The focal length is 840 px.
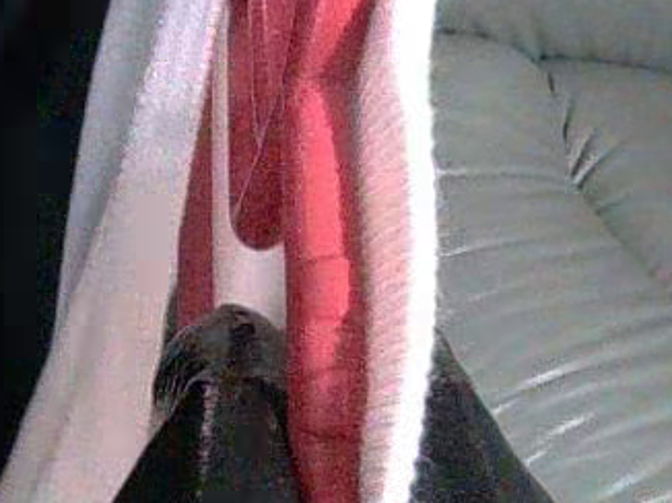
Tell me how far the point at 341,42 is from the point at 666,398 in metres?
0.539

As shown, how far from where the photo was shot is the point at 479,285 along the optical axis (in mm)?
592

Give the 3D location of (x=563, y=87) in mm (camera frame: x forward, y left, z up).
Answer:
(824, -212, 154)

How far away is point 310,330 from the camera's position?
6.7 centimetres

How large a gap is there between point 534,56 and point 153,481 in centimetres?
83.8

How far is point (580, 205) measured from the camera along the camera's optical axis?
27.50 inches

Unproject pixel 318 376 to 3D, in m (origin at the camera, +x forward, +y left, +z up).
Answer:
(0.067, 0.002, -0.010)

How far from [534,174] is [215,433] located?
658 mm

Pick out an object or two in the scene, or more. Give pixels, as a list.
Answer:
- red hanger (330, 108)

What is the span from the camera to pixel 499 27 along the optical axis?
81.1 cm

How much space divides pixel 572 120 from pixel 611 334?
27.3 centimetres

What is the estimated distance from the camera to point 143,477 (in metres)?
0.064

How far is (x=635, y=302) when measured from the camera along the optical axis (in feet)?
2.044

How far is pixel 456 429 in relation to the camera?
65mm

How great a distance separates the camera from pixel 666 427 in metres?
0.538
